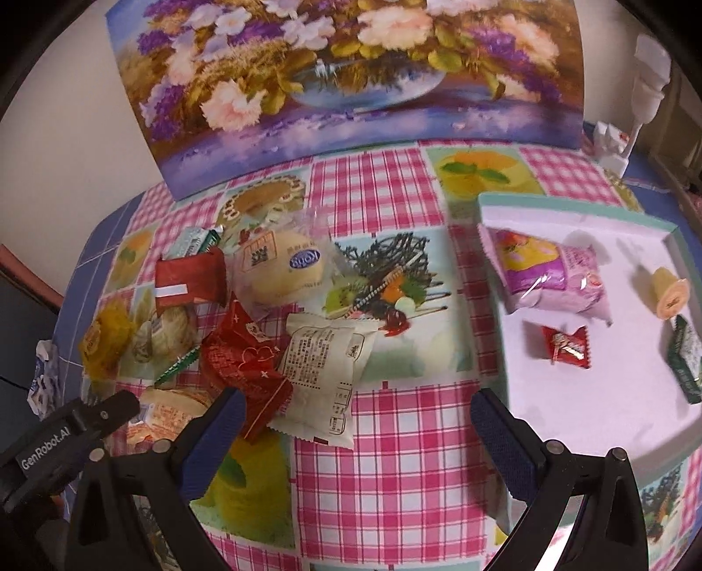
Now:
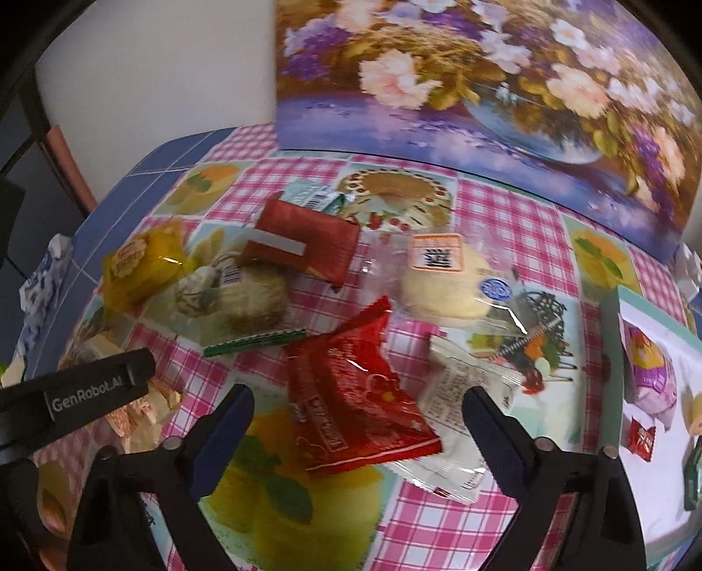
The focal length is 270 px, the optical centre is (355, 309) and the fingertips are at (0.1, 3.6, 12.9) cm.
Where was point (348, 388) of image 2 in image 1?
[221, 373]
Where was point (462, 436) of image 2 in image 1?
[314, 389]
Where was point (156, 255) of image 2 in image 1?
[109, 329]
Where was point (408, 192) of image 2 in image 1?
[268, 198]
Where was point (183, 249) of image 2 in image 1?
[128, 315]
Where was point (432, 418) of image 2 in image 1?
[289, 380]
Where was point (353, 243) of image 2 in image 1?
[218, 266]
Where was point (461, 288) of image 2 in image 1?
[276, 271]
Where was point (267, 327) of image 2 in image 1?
[187, 350]
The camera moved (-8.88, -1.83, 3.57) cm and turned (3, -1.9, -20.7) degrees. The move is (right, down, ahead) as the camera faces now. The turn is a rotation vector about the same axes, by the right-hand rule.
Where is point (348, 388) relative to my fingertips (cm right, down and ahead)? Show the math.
In image 1: (221, 373)
Lens distortion: too large to triangulate
Estimated depth ≈ 11.3 cm
Right of the camera = (x - centre x) × depth / focal length = (348 - 355) × 11.3 / 270 = -0.3 cm
Down from the camera = (y - centre y) × depth / focal length = (388 - 309) × 11.3 / 270 = 3.3 cm
Offset = (right, down, depth) - fingertips = (-0.3, 3.3, 11.3) - (0.1, 3.6, 12.9) = (-0.4, -0.3, -1.6) cm
Between the fingers? yes
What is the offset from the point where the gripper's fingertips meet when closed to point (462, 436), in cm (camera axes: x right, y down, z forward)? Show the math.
In image 1: (314, 389)
Lens distortion: too large to triangulate
Estimated depth ≈ 11.5 cm
Right of the camera ≈ 5.3 cm
Down from the camera ≈ 6.2 cm
Offset = (right, down, depth) - fingertips = (5.3, 6.2, 11.5) - (0.1, 3.6, 12.9) = (5.2, 2.6, -1.4) cm
Between the fingers? no
